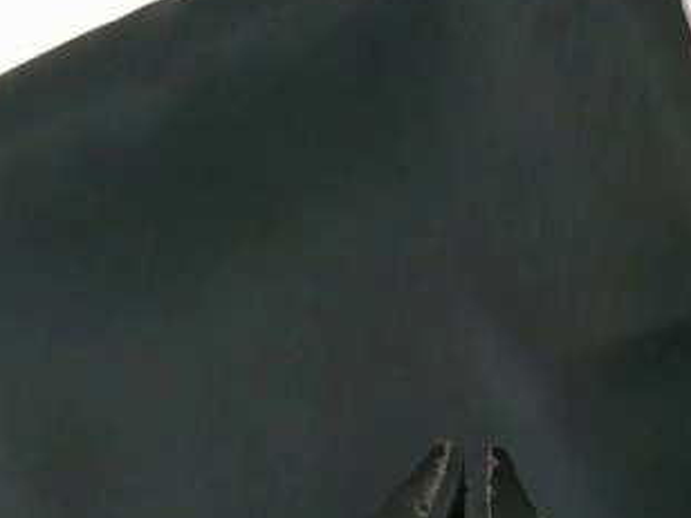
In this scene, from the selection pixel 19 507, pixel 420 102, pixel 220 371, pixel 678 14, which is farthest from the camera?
pixel 19 507

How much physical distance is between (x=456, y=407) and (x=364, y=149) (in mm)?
64

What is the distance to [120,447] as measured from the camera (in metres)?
0.241

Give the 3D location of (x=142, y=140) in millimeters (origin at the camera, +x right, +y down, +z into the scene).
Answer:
(-48, -28, 232)

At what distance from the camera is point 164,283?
0.232 m

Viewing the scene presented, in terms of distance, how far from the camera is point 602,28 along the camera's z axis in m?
0.187

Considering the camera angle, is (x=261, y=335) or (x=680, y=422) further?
(x=261, y=335)

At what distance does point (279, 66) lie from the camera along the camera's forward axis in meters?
0.217

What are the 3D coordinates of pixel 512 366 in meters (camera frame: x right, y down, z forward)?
(0.039, 0.025, 0.200)

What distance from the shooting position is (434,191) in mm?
204

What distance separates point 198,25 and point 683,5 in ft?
0.370

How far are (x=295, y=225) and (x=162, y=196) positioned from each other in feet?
0.117

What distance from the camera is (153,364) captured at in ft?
0.771

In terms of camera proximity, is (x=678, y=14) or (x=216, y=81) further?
(x=216, y=81)

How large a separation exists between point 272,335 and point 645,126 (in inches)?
3.99

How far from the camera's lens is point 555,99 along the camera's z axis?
0.629 ft

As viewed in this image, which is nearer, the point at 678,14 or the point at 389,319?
the point at 678,14

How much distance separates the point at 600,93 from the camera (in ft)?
0.616

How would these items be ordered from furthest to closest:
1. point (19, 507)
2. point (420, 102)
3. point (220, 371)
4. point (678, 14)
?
point (19, 507) → point (220, 371) → point (420, 102) → point (678, 14)

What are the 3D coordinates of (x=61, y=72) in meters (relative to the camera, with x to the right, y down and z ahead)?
(-0.069, -0.045, 0.240)

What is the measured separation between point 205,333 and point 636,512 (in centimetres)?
11.4

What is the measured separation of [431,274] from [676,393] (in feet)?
0.204

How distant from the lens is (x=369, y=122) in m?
0.209
